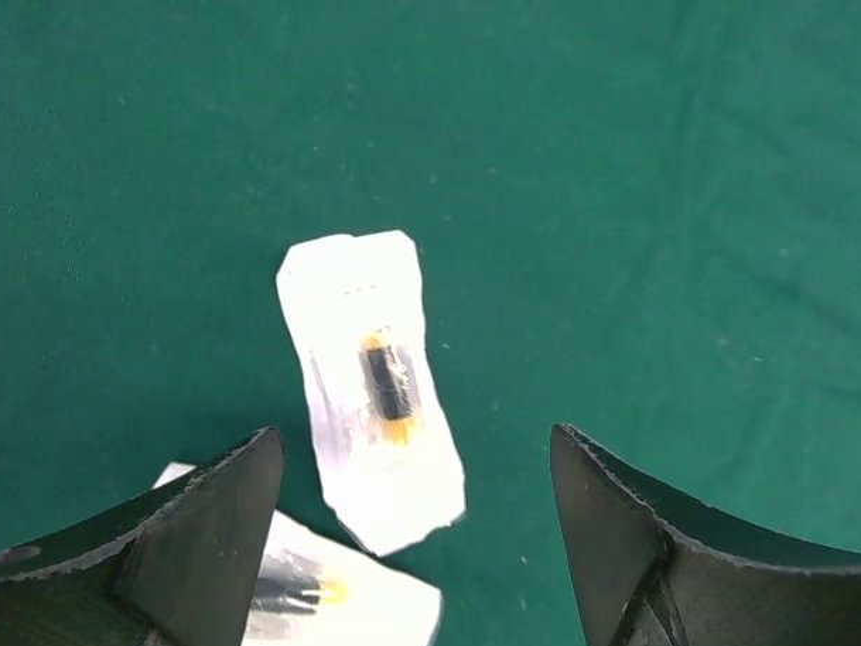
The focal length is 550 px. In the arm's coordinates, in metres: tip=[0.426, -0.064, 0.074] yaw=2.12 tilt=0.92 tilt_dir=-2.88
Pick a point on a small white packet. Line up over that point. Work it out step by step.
Small white packet: pixel (348, 290)
Going straight down, the gripper lands at: (368, 415)
Offset right in the image: about -0.008 m
Offset up in the image: about 0.045 m
Image right, in the arm's axes = (cos(yaw), sin(yaw)) = (cos(2.12), sin(2.12)) = (-0.522, 0.853)
Image up, in the arm's axes = (-sin(yaw), cos(yaw)) = (-0.853, -0.522)
Move = offset right * image right + offset up * image up = -0.008 * (-0.522, 0.853) + 0.045 * (-0.853, -0.522) = (-0.034, -0.030) m
Target = tip + move = (0.426, -0.064) + (-0.034, -0.030) = (0.392, -0.094) m
Distance to move = sqrt((-0.034)^2 + (-0.030)^2) = 0.045 m
Already lined up (within 0.02 m)? 0.045 >= 0.02, so no
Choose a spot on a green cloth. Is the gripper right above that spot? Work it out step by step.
Green cloth: pixel (641, 190)
Going straight down, the gripper lands at: (368, 415)
Offset right in the image: about 0.124 m
Offset up in the image: about 0.098 m
Image right, in the arm's axes = (cos(yaw), sin(yaw)) = (cos(2.12), sin(2.12)) = (-0.522, 0.853)
Image up, in the arm's axes = (-sin(yaw), cos(yaw)) = (-0.853, -0.522)
Move = offset right * image right + offset up * image up = 0.124 * (-0.522, 0.853) + 0.098 * (-0.853, -0.522) = (-0.148, 0.055) m
Target = tip + move = (0.426, -0.064) + (-0.148, 0.055) = (0.278, -0.009) m
Distance to move = sqrt((-0.148)^2 + 0.055^2) = 0.158 m
Lined up (within 0.02 m)? 0.158 >= 0.02, so no
